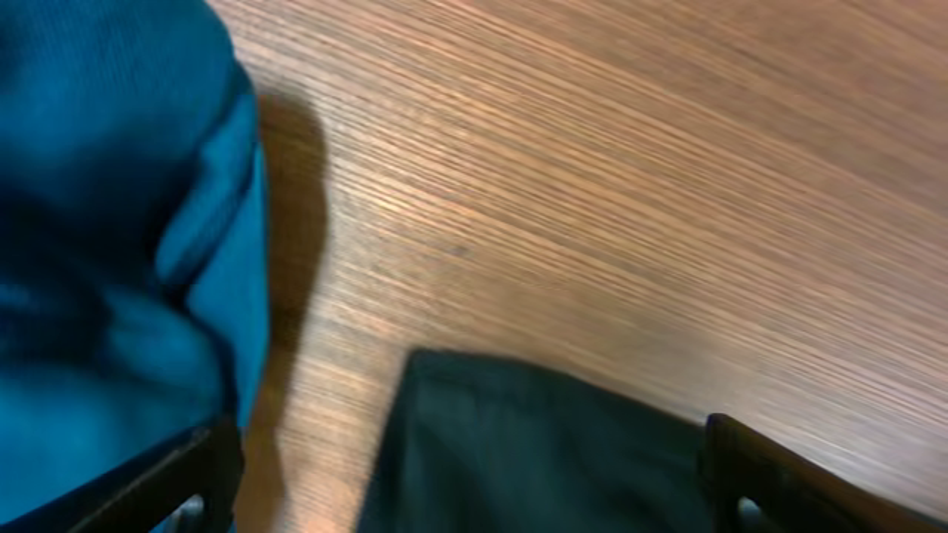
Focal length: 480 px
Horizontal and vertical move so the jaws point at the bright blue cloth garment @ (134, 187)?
9 cm left; 4 cm up
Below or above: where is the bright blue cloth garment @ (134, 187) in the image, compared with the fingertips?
above
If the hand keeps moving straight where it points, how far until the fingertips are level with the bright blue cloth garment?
5 cm
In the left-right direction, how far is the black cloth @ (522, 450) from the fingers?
2 cm right
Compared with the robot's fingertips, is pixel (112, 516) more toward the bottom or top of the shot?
bottom
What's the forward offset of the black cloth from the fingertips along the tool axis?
5 cm
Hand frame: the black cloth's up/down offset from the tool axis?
6 cm down
